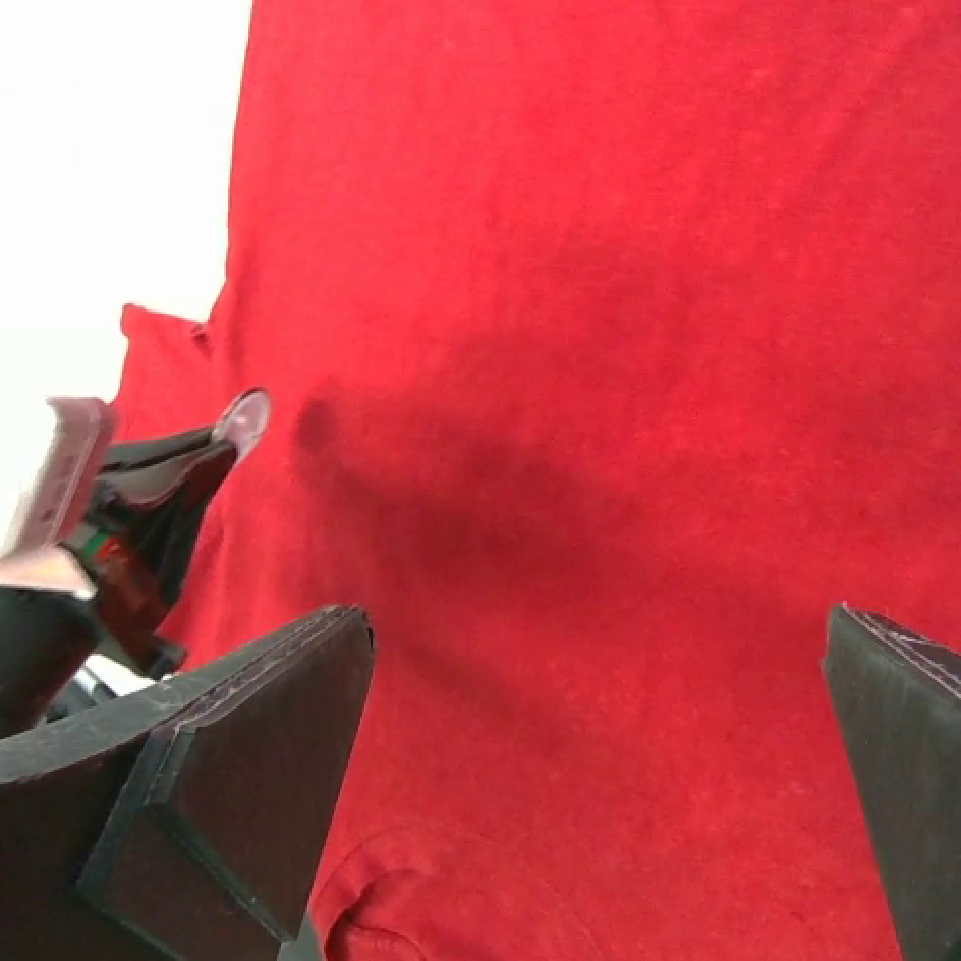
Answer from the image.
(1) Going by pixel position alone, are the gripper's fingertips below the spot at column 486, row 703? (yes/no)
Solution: No.
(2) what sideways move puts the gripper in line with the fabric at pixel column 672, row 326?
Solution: Around 28 millimeters right.
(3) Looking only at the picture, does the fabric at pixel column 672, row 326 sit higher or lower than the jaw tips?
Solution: The fabric at pixel column 672, row 326 is higher in the picture.
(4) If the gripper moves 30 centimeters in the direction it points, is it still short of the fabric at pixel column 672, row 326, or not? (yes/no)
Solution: no
